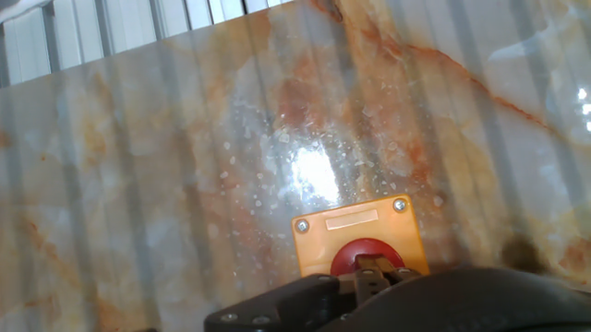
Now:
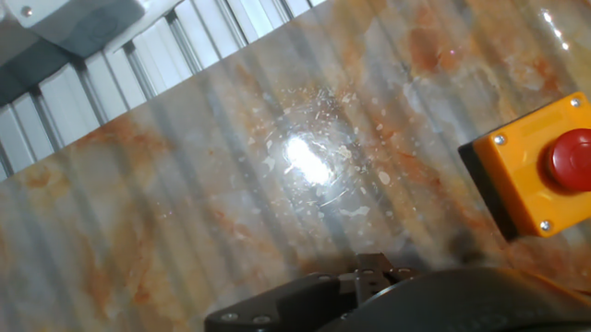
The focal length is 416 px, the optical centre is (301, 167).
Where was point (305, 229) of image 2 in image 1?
[114, 265]
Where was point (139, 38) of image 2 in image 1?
[11, 23]
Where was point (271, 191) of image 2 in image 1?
[92, 215]
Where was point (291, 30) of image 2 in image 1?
[161, 50]
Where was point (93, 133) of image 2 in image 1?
out of view
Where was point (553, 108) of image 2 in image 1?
[370, 206]
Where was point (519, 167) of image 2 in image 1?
[312, 262]
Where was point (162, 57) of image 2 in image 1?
[27, 48]
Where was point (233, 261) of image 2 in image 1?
[31, 280]
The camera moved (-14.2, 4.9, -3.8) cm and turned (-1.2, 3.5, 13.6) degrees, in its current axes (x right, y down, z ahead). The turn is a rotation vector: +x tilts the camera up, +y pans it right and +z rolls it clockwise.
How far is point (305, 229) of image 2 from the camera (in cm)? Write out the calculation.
Same point in image 1: (114, 265)
Lens distortion: small
Without the rotation = (114, 265) rotated by (1.2, -3.5, -13.6) degrees = (112, 304)
Parallax in x = 112 - 305 = -193 px
Pixels from centre = 112 - 301 = -189 px
Depth = (focal length · move right - pixels from centre · move ahead) / parallax = (416 · (-14.2) - (-189) · (-3.8)) / (-193) = (-5907.2 - 718.2) / (-193) = -6625.4 / (-193) = 34.3 cm
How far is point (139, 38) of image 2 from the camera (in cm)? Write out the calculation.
Same point in image 1: (11, 23)
Lens distortion: small
Without the rotation = (11, 23) rotated by (1.2, -3.5, -13.6) degrees = (-59, 86)
Parallax in x = -59 - 139 = -198 px
Pixels from centre = -59 - 301 = -360 px
Depth = (focal length · move right - pixels from centre · move ahead) / parallax = (416 · (-14.2) - (-360) · (-3.8)) / (-198) = (-5907.2 - 1368) / (-198) = -7275.2 / (-198) = 36.7 cm
